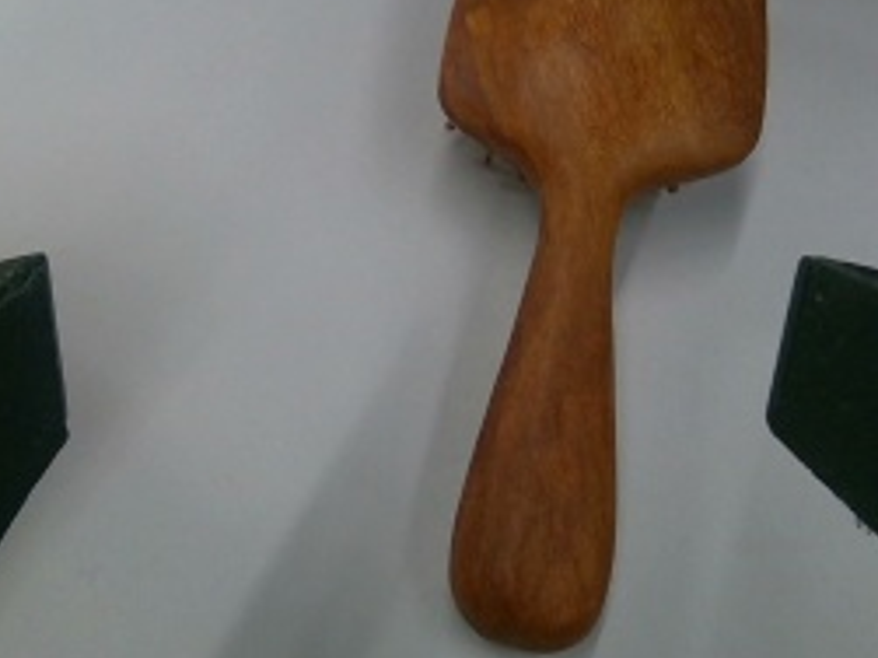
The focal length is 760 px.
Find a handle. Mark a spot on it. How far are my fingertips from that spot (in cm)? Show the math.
Where the fingertips would meet: at (403, 287), depth ≈ 11.2 cm
Handle: at (533, 526), depth ≈ 14.6 cm
Forward = object depth − fingertip depth = 14.6 − 11.2 = 3.4 cm
Right of the fingertips ≈ 2.8 cm
Down from the fingertips ≈ 4.7 cm
Straight-line distance = √(forward² + right² + down²) = √(3.4² + 2.8² + 4.7²) = 6.4 cm
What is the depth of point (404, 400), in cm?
18.1
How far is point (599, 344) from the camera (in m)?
0.163
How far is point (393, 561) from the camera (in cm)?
16.0
